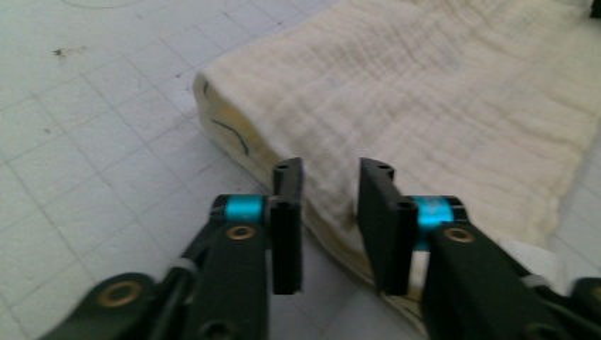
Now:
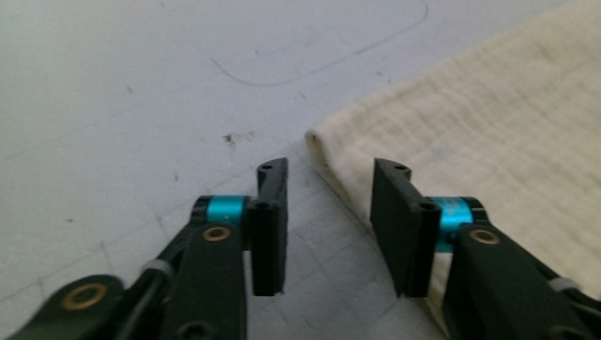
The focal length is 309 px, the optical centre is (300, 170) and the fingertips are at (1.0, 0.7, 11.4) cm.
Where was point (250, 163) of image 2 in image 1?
[81, 71]
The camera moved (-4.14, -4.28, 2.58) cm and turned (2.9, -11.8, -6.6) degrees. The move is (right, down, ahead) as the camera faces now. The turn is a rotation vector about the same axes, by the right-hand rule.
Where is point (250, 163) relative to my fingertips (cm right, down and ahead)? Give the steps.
In image 1: (81, 71)
Lens distortion: small
With the camera's turn undone = (81, 71) rotated by (-2.9, 11.8, 6.6) degrees = (178, 79)
Parallax in y = 79 - 163 = -84 px
Pixels from centre = 79 - 170 = -91 px
Depth = (focal length * move down - pixels from centre * move ahead) / parallax = (309 * (-4.28) - (-91) * 2.58) / (-84) = (-1322.52 - (-234.78)) / (-84) = -1087.74 / (-84) = 12.9 cm
Right of the camera = (x - centre x) * depth / focal length = (250 - 300) * 12.9 / 309 = -2.1 cm
Down from the camera = (y - centre y) * depth / focal length = (163 - 170) * 12.9 / 309 = -0.3 cm
Offset = (right, down, depth) - fingertips = (-2.1, -0.3, 12.9) - (1.0, 0.7, 11.4) = (-3.1, -1.0, 1.5) cm
Is that point where the fingertips would close? no
